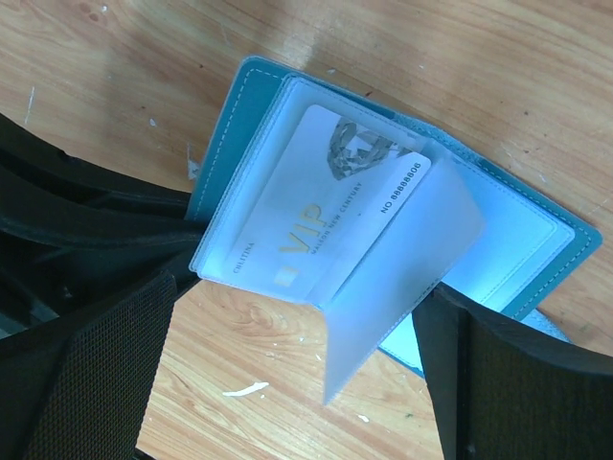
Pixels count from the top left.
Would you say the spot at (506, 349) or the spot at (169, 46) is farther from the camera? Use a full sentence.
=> Of the spot at (506, 349) and the spot at (169, 46), the more remote from the camera is the spot at (169, 46).
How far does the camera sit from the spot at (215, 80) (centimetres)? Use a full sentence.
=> By my estimate, the spot at (215, 80) is 17.9 cm from the camera.
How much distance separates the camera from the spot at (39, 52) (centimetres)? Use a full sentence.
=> Looking through the camera, the spot at (39, 52) is about 19.5 cm away.
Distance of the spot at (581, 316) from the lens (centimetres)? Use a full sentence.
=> The spot at (581, 316) lies at roughly 17.9 cm from the camera.
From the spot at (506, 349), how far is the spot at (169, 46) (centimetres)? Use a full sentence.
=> As the crow flies, the spot at (506, 349) to the spot at (169, 46) is 17.4 cm.
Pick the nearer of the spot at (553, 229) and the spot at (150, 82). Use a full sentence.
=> Comparing the spot at (553, 229) and the spot at (150, 82), the smaller distance from the camera belongs to the spot at (553, 229).
